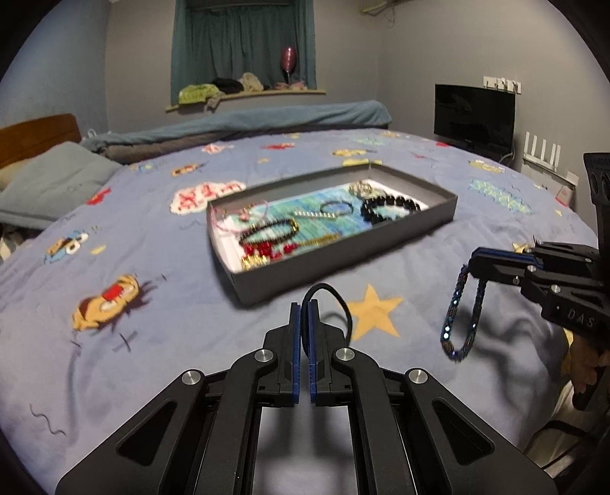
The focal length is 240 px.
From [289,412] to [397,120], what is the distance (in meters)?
2.625

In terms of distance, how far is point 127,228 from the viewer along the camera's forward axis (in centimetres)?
31.3

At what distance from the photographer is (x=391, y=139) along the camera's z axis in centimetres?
87.5

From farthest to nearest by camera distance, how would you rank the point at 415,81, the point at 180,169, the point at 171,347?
the point at 415,81 > the point at 180,169 > the point at 171,347

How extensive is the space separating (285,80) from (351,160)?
8.594 ft

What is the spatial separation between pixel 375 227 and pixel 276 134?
42.05 inches

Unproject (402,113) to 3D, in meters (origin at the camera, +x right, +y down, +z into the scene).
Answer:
(0.990, -1.400, 1.931)

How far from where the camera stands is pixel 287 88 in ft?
6.966

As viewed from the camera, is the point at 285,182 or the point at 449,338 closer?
the point at 449,338

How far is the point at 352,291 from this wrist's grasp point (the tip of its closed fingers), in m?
0.068

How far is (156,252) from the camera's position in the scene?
0.255 meters

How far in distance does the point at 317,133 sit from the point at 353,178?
816 millimetres

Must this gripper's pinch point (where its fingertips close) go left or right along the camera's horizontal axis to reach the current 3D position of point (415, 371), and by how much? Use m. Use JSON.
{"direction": "right", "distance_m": 0.038}

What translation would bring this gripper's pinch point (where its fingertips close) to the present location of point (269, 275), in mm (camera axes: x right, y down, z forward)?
(-26, -17, 46)

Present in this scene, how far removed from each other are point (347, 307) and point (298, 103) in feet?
8.068

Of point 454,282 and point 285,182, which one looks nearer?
point 454,282

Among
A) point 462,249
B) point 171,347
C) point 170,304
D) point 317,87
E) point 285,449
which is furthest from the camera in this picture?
point 317,87

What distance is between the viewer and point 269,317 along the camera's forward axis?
169 millimetres

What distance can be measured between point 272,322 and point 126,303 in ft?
0.477

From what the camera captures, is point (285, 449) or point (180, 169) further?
point (180, 169)

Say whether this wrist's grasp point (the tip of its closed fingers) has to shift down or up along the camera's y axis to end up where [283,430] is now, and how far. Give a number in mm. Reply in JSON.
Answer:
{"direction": "down", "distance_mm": 66}

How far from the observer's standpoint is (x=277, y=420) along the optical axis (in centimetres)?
10.8

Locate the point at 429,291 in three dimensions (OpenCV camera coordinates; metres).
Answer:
(0.107, 0.034, 0.181)

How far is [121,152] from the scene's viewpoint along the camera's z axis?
33.11 inches

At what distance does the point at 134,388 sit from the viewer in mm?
105

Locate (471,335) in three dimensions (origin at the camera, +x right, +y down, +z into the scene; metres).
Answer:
(0.124, 0.062, 0.134)

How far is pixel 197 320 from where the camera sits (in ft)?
0.541
